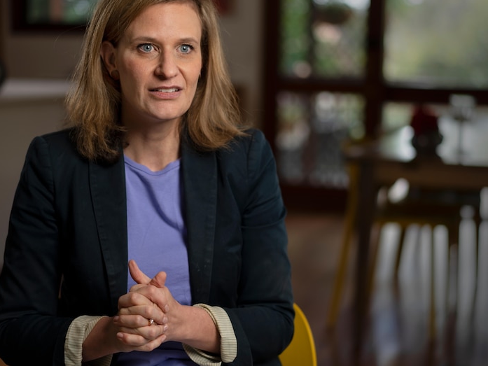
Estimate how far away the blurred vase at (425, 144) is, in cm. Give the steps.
Edges: (411, 140), (442, 140)
Actual size ≈ 12.2 cm
Apparent size = 442 - 411 = 31 px
Focal length ≈ 1570 px
Depth = focal length × actual size / apparent size = 1570 × 12.2 / 31 = 617.9 cm
